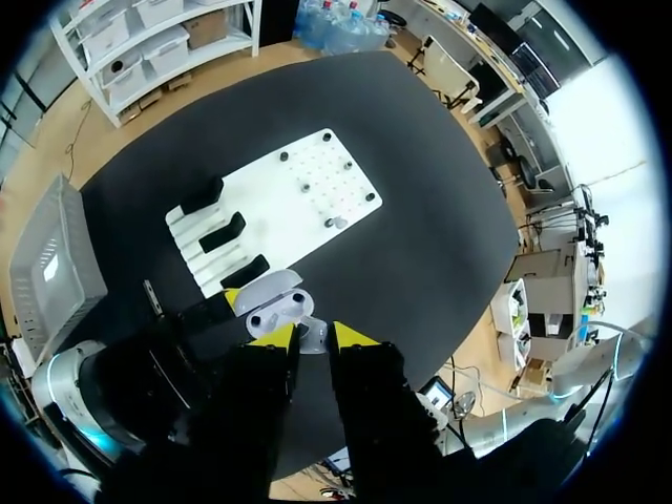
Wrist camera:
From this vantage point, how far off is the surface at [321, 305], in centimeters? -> Approximately 30 centimeters
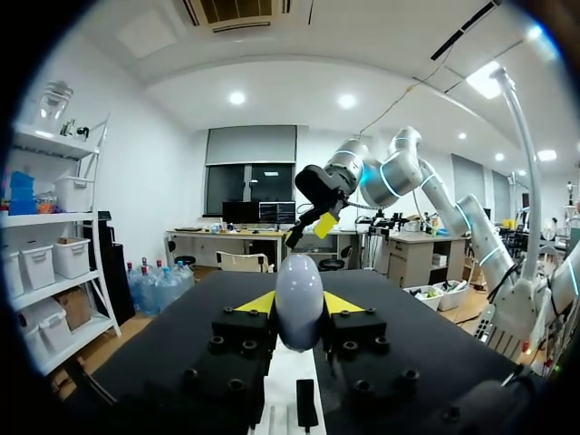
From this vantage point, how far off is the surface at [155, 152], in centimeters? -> Approximately 188 centimeters
